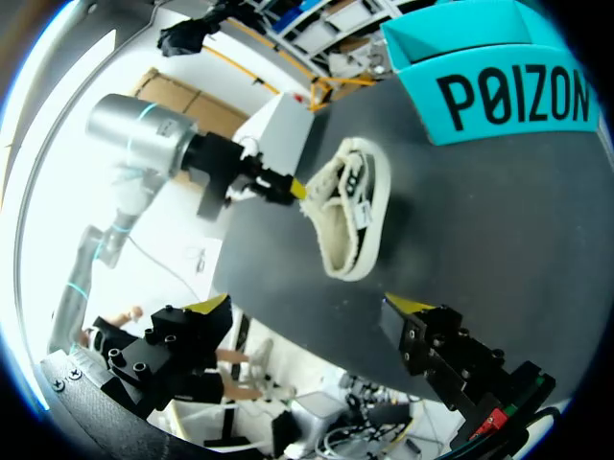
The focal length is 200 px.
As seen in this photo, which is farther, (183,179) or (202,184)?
(183,179)

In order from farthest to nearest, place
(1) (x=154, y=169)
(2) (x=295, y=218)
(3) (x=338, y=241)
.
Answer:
1. (2) (x=295, y=218)
2. (3) (x=338, y=241)
3. (1) (x=154, y=169)

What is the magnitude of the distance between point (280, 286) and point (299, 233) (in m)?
0.128

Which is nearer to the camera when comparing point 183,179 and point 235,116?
point 183,179

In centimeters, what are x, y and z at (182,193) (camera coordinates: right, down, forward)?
(-97.6, -26.7, 136.8)

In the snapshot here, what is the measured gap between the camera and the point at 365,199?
28.5cm

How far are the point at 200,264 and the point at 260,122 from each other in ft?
4.017

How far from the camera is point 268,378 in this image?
4.349 ft

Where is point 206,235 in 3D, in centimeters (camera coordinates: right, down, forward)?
(-81.1, 6.5, 150.3)

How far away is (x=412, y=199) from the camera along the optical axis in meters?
0.286

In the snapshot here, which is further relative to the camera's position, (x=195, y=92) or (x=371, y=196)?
(x=195, y=92)

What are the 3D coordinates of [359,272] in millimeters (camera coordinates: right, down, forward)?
(77, 68, 293)

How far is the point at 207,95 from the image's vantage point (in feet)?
4.449

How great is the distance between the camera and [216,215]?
9.80 inches

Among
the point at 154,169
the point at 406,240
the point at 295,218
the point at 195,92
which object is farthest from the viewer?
the point at 195,92

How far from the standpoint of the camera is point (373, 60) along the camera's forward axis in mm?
1272

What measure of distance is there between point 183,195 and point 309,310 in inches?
57.63

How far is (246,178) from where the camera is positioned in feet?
0.896

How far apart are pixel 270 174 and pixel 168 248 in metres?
1.432

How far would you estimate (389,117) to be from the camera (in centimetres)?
37.7

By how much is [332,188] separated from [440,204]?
17.1 centimetres

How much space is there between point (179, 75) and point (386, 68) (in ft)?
6.030

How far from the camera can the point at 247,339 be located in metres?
1.676
